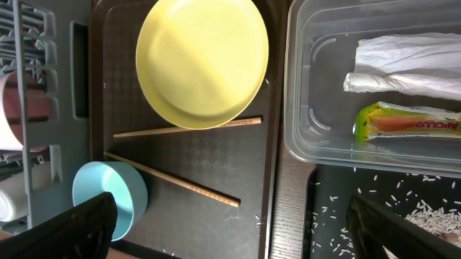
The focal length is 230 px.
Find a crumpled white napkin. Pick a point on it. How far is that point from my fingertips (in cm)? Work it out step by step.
Where the fingertips would meet: at (227, 214), depth ≈ 9.5 cm
Crumpled white napkin: at (410, 68), depth ≈ 22.4 cm
Forward = object depth - fingertip depth = 22.4 - 9.5 = 12.9 cm
Right of the fingertips ≈ 17.7 cm
Down from the fingertips ≈ -9.3 cm
Total distance = sqrt(forward^2 + right^2 + down^2) = sqrt(12.9^2 + 17.7^2 + (-9.3)^2) = 23.8 cm
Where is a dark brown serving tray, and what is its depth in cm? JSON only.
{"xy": [215, 162], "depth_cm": 32.1}
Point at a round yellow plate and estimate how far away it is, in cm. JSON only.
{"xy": [202, 61], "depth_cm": 31.1}
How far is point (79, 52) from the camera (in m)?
0.362
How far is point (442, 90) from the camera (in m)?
0.213
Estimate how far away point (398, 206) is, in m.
0.249
